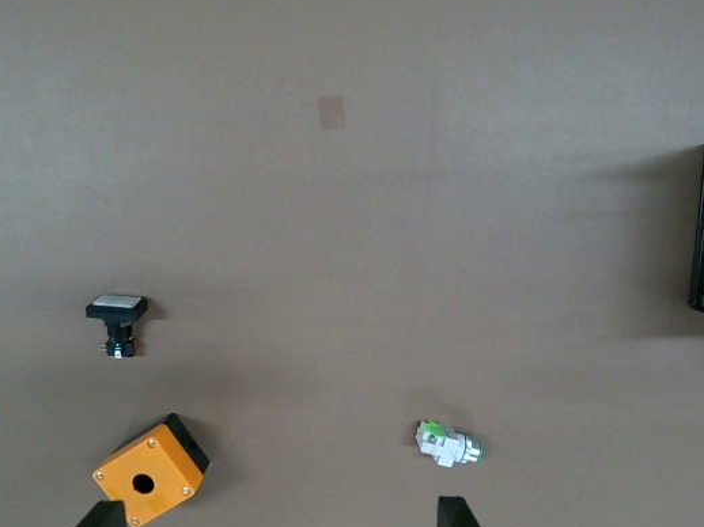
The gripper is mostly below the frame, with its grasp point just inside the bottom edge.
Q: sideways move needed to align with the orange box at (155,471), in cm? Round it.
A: left: 15
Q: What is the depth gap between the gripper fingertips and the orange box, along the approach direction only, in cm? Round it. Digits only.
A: 33
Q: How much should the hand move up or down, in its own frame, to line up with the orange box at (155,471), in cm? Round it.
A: down: 12
